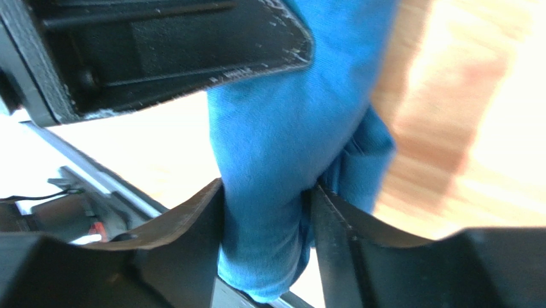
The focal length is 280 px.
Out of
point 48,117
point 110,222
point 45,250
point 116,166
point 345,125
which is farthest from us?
point 110,222

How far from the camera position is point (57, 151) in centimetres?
42.5

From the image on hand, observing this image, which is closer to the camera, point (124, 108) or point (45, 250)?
point (45, 250)

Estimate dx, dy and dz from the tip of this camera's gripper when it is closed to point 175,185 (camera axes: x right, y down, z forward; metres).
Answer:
(-0.085, 0.013, 0.100)

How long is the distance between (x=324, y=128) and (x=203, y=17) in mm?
57

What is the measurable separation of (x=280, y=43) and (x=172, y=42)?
0.034 meters

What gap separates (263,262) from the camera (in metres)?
0.127

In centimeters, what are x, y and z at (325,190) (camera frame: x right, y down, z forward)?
(2.5, 1.7, 12.1)

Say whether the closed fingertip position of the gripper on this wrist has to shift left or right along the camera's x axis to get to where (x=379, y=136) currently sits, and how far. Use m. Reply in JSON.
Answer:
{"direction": "right", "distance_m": 0.050}

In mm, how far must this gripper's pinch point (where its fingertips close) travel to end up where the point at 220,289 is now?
153

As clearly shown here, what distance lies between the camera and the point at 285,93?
0.102 metres

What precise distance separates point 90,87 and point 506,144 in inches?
5.48

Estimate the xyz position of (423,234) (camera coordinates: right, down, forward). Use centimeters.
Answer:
(7.3, 3.9, 13.1)

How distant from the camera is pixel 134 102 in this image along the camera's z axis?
0.233 ft

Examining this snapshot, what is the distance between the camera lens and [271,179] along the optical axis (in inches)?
4.39

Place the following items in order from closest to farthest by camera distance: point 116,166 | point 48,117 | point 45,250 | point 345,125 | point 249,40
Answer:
1. point 45,250
2. point 48,117
3. point 249,40
4. point 345,125
5. point 116,166

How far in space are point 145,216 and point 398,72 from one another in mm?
293

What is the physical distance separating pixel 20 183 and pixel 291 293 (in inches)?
26.47

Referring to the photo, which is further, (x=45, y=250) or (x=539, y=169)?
(x=539, y=169)

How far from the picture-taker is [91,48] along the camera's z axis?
2.61 inches

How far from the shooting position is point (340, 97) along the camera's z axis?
0.103m

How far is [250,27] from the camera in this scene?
8.3 centimetres

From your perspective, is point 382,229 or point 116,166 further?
point 116,166

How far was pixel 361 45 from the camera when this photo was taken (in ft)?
0.324

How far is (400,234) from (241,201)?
0.208 feet

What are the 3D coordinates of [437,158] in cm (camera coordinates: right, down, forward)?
(7.2, 0.3, 11.8)

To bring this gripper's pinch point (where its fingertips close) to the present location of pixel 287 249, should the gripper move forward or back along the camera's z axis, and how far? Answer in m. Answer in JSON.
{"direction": "back", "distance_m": 0.020}
